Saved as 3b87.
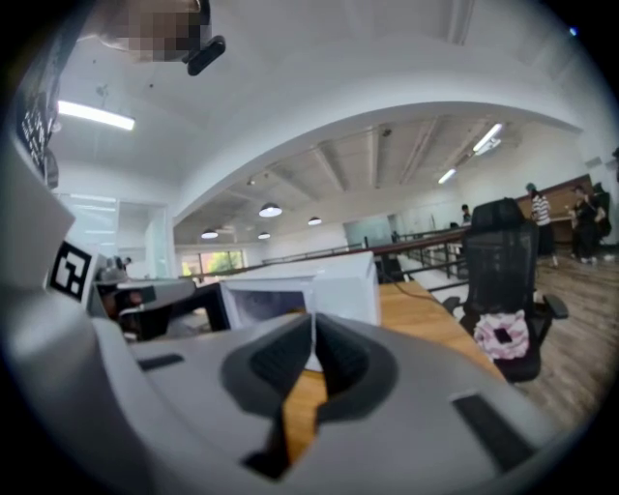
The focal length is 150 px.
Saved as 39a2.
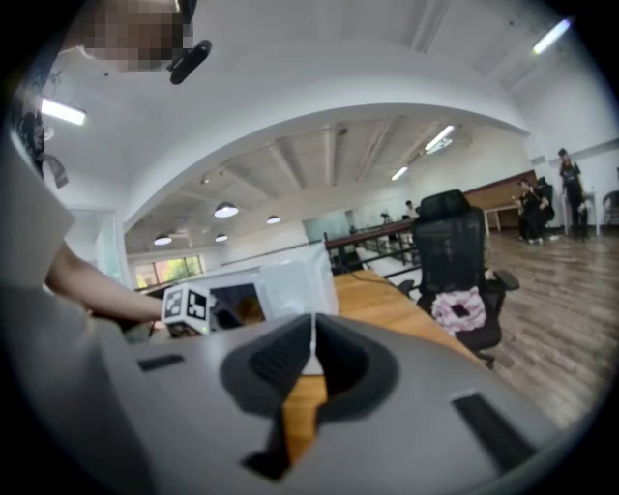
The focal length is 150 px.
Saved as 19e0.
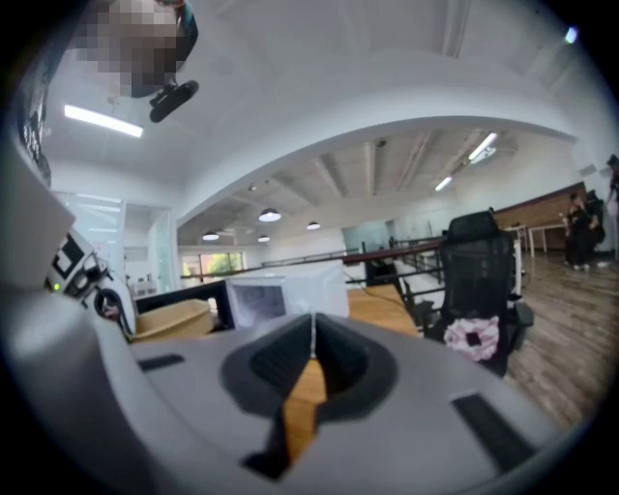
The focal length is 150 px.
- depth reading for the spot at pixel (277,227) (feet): 20.7
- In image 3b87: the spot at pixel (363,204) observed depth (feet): 16.8
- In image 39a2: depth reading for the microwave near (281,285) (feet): 0.7
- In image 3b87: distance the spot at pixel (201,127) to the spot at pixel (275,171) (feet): 7.4
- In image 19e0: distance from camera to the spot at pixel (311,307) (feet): 1.1
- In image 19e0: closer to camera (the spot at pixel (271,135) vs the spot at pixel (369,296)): spot at pixel (369,296)
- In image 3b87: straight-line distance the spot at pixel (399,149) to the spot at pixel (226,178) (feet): 14.8
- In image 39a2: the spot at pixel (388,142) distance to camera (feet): 11.6
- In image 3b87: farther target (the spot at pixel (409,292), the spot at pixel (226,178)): spot at pixel (226,178)
